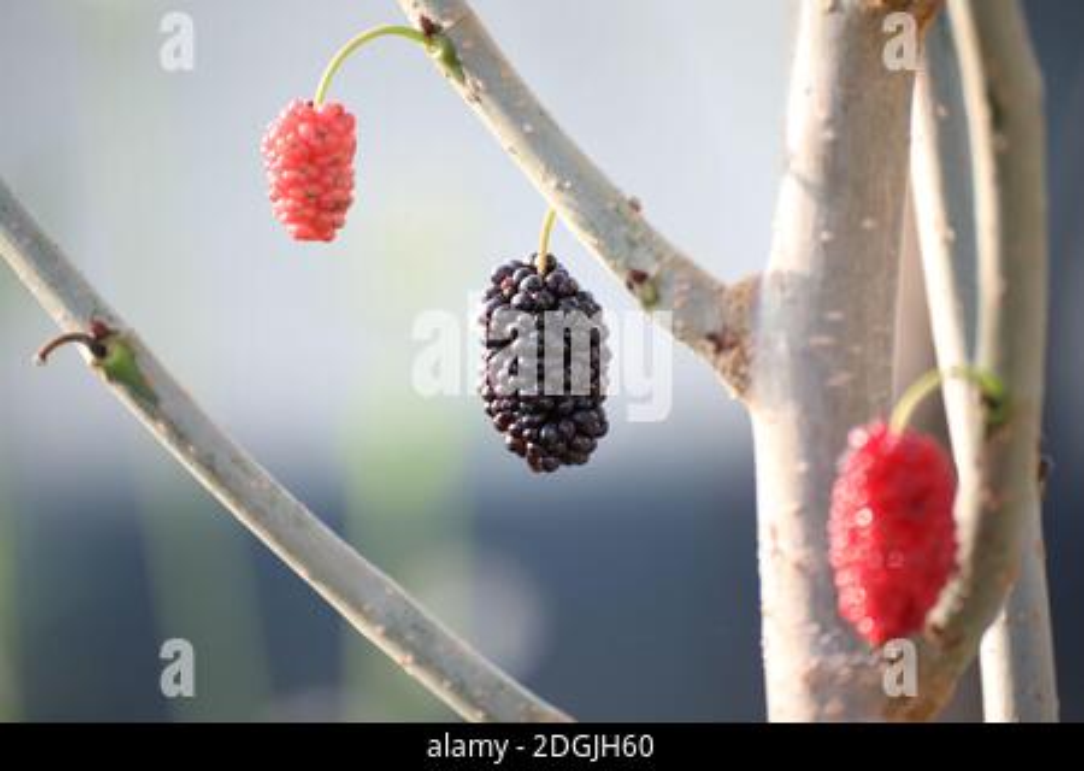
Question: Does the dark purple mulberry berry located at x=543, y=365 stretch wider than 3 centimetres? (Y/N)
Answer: N

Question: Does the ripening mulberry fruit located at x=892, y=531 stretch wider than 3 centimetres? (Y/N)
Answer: N

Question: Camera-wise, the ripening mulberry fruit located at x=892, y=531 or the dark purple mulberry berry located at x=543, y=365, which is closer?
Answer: The ripening mulberry fruit is nearer the lens.

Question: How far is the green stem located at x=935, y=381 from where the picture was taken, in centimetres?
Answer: That's 23.1 centimetres.

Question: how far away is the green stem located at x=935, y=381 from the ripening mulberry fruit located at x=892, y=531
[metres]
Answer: 0.015 metres or so.

